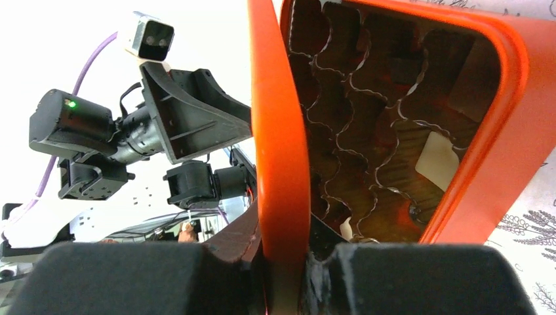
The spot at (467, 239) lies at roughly 145 millimetres from the camera.
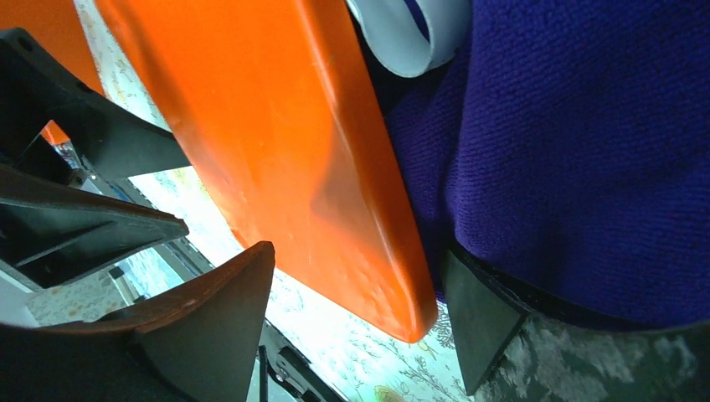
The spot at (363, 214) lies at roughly 121 millimetres from the camera.
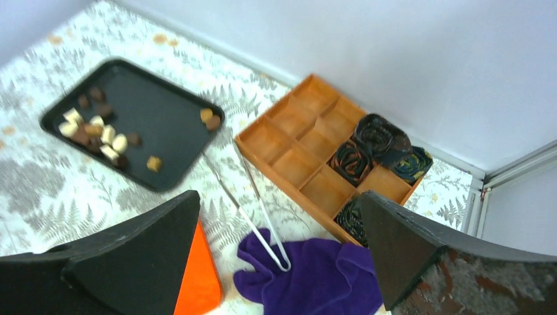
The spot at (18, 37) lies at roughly 708 millimetres from the camera.
